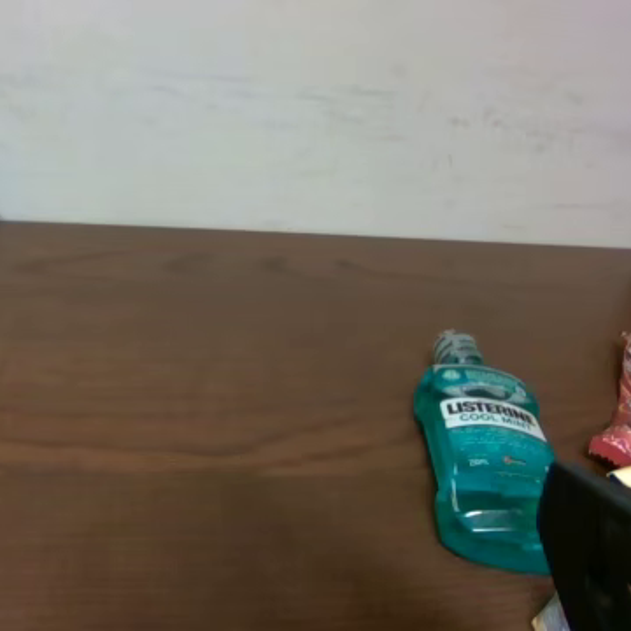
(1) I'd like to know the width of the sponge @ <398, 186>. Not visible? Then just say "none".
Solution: none
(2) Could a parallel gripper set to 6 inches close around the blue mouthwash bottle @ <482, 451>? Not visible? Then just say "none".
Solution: yes
